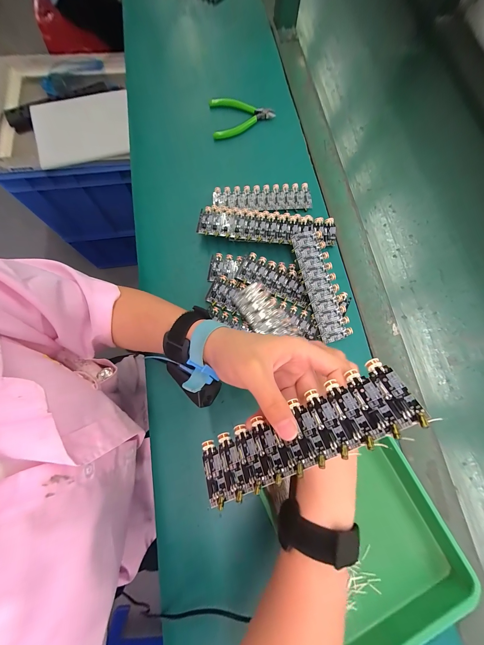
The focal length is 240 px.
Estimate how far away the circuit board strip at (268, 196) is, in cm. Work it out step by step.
Opposite edges: (211, 198), (311, 196)
Real size ≈ 15.6 cm
Size in the image = √((311 − 211)² + (198 − 196)²) = 100 px
Distance from the camera = focal length × real size / size in the image = 240 × 15.6 / 100 = 37.4 cm
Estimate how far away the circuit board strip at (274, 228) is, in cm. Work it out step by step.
Opposite edges: (198, 221), (335, 232)
Real size ≈ 20.4 cm
Size in the image = √((335 − 198)² + (232 − 221)²) = 137 px
Distance from the camera = focal length × real size / size in the image = 240 × 20.4 / 137 = 35.7 cm
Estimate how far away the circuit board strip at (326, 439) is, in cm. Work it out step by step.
Opposite edges: (205, 475), (408, 389)
Real size ≈ 15.4 cm
Size in the image = √((408 − 205)² + (475 − 389)²) = 220 px
Distance from the camera = focal length × real size / size in the image = 240 × 15.4 / 220 = 16.8 cm
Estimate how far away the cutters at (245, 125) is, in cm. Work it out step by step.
Opposite edges: (209, 101), (275, 116)
Real size ≈ 11.7 cm
Size in the image = √((275 − 209)² + (116 − 101)²) = 68 px
Distance from the camera = focal length × real size / size in the image = 240 × 11.7 / 68 = 41.3 cm
